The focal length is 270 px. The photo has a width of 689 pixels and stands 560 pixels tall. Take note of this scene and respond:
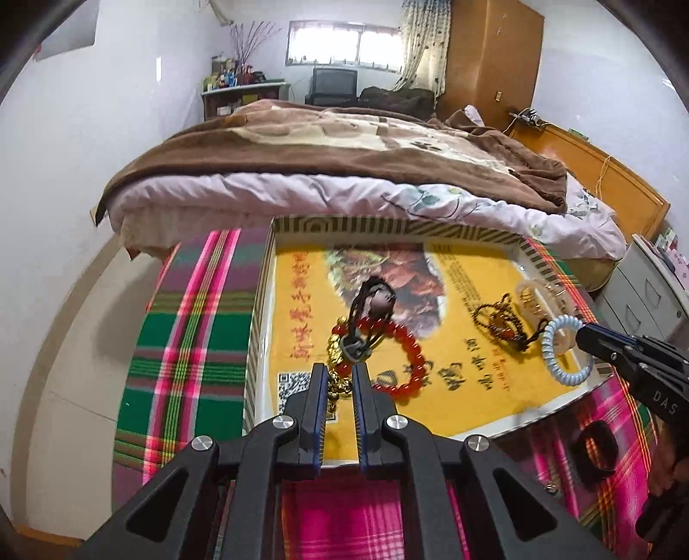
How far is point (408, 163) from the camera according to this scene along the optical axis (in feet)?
2.289

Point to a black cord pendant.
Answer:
(374, 301)

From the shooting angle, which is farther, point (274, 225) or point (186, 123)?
point (186, 123)

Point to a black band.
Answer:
(595, 444)

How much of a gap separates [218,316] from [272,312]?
0.160 feet

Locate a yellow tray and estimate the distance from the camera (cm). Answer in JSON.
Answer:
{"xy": [482, 415], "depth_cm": 16.4}

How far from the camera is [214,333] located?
0.199 metres

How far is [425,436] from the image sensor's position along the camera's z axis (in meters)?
0.066

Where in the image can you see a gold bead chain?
[334, 360]

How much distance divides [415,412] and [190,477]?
15.1 cm

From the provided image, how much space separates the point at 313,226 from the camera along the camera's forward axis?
0.893 ft

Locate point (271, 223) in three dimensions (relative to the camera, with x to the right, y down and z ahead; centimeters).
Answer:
(-6.9, -7.7, 24.7)

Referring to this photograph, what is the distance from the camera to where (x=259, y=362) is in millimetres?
177

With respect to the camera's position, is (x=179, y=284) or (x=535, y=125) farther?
(x=535, y=125)

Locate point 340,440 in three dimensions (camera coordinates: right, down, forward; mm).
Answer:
(0, 88, 151)

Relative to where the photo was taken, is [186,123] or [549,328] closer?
[549,328]

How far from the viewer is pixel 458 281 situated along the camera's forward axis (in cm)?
26.3

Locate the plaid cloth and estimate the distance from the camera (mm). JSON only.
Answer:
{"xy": [185, 344], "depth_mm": 188}

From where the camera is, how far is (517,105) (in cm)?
132.0

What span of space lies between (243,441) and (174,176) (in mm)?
623

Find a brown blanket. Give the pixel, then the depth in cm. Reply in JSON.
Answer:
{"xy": [344, 147], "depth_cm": 72.8}

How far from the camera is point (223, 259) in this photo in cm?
26.2

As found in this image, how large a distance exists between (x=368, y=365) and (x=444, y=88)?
280.1cm
